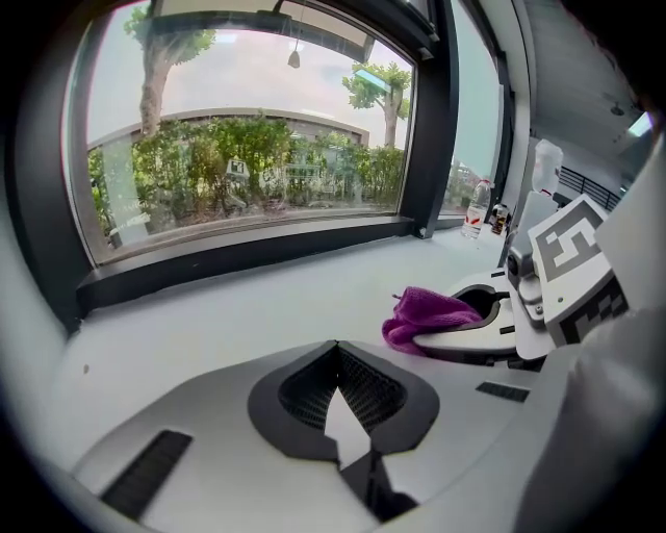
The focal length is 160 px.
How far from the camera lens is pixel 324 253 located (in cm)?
33.8

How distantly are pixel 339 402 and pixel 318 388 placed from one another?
0.08m

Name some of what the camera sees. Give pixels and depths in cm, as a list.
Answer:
- small bottle (476,207): 55.9 cm

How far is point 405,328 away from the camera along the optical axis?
0.14 metres

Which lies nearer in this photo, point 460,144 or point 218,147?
point 218,147

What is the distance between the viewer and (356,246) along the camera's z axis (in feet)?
1.25

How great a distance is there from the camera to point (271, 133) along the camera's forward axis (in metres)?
0.26

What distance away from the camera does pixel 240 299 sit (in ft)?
0.68

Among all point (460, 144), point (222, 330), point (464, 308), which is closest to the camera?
point (464, 308)

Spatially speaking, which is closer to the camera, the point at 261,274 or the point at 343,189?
the point at 261,274

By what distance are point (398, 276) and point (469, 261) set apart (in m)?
0.30

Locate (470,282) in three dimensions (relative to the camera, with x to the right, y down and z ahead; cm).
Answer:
(14.8, 1.9, 13.9)

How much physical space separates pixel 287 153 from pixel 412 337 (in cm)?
39.4

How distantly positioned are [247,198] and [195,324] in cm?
25.7

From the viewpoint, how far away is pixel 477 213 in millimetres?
560

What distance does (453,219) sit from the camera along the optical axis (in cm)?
71.9

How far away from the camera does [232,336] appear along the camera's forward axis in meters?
0.16

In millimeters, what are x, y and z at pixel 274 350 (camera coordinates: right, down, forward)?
(-66, 93, 154)
